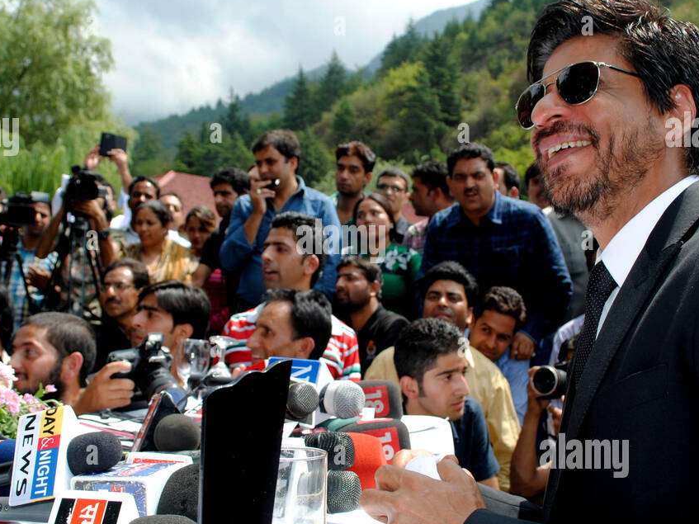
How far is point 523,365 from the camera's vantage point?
4.77 meters

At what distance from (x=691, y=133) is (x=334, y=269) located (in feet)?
11.5

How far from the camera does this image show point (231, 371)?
3.47m

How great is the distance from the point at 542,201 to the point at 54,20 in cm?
2646

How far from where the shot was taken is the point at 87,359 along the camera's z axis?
3.65m

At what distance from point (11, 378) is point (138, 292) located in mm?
3084

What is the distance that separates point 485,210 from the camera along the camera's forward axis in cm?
513

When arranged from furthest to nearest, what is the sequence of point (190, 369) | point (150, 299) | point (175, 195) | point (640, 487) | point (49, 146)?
point (49, 146) > point (175, 195) > point (150, 299) > point (190, 369) > point (640, 487)

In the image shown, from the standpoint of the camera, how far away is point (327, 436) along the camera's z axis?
69.9 inches

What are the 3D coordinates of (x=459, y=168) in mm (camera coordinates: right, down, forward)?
(771, -655, 5164)

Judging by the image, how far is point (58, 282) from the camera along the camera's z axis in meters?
5.57

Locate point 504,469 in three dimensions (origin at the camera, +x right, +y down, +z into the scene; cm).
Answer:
(87, 117, 409)

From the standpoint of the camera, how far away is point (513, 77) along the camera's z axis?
6106 centimetres

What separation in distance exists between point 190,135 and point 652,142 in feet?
122

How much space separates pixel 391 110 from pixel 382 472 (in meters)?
53.8

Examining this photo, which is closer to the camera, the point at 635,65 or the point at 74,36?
the point at 635,65

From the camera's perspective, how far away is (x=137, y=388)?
3.17 metres

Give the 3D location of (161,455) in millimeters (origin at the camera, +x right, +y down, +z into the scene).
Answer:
(-452, 463, 1735)

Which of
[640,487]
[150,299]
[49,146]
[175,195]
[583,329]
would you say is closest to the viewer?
[640,487]

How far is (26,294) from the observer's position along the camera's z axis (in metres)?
5.65

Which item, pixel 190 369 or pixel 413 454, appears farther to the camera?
pixel 190 369

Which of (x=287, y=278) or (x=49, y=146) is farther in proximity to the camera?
(x=49, y=146)

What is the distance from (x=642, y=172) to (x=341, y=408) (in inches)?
41.4
